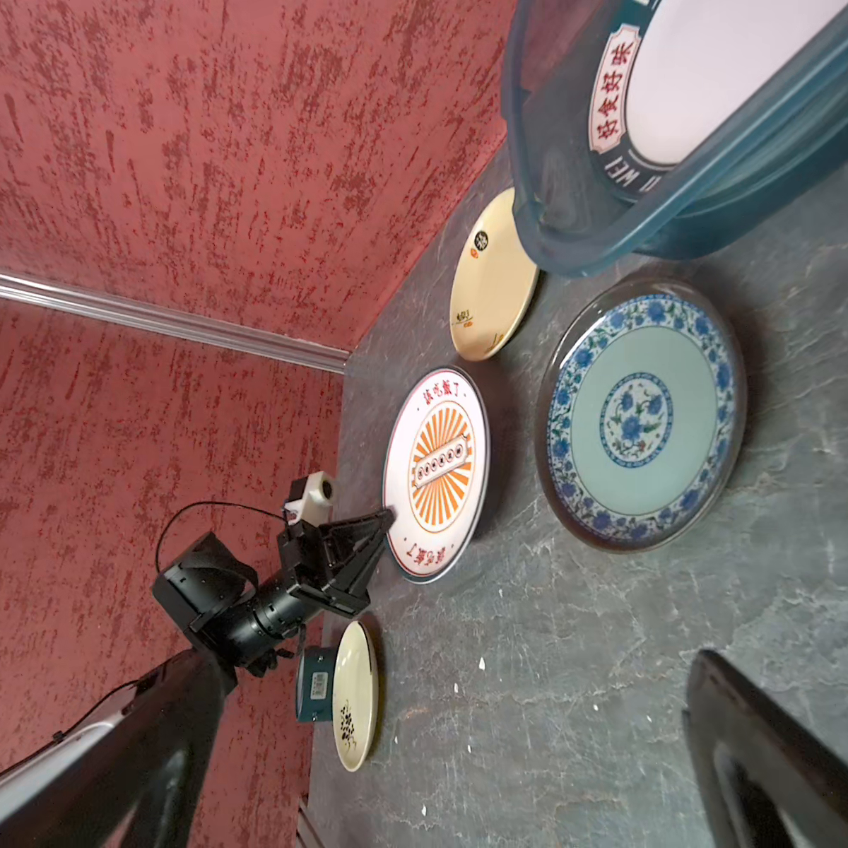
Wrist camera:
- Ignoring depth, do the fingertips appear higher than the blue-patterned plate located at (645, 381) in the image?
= no
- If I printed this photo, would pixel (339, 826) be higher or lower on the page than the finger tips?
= lower
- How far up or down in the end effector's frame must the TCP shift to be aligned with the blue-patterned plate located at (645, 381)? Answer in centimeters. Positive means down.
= +2.4
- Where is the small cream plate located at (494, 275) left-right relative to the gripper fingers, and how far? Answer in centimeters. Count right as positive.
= +5.3
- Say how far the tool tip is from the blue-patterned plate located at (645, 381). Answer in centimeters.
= 23.4
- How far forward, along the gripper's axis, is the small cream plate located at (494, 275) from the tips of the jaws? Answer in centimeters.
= 41.7
